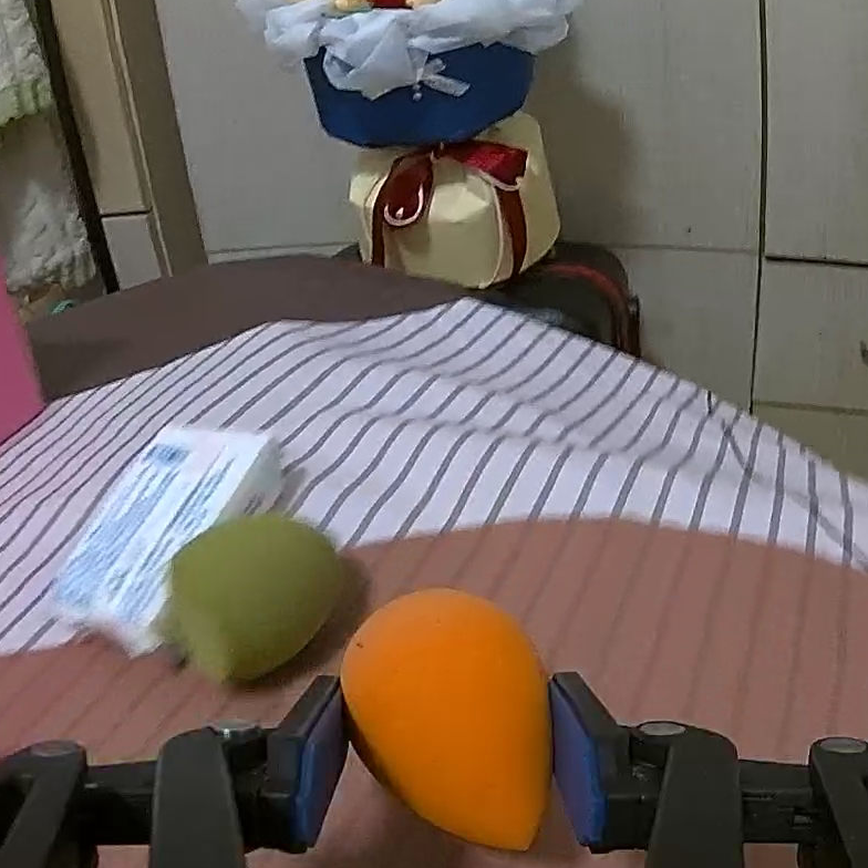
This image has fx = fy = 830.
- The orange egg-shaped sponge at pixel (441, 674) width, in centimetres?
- About 3.3 centimetres
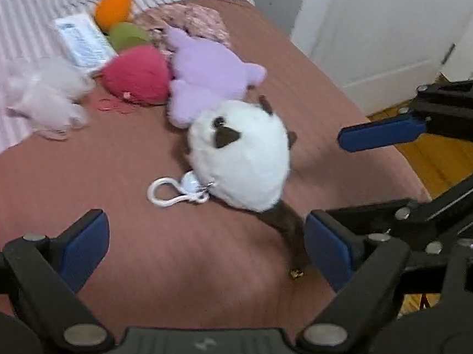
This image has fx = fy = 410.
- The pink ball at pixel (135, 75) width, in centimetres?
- About 6.4 centimetres
